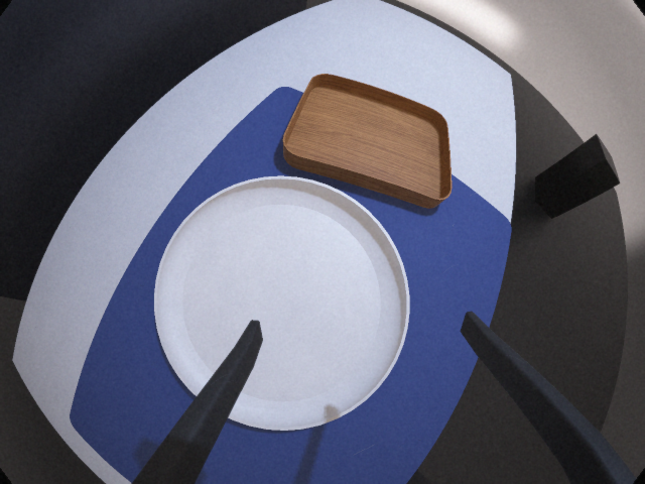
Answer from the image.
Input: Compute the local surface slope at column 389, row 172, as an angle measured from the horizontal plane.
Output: 0°
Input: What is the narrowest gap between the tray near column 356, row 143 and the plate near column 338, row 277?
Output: 2.2 cm
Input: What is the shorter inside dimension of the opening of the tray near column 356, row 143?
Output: 15.2 cm
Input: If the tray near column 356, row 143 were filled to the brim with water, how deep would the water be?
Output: 2.2 cm
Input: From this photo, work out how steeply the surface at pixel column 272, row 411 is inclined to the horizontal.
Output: 28°
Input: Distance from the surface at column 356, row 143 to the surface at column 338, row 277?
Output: 16.1 cm
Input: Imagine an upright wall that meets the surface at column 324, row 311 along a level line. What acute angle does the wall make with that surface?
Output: 90°
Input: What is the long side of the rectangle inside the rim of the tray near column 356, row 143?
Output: 19.4 cm
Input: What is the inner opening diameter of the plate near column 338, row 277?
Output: 22.7 cm
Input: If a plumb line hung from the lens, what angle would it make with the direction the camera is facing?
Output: 18°
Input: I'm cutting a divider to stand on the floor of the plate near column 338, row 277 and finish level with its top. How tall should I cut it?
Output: 1.8 cm
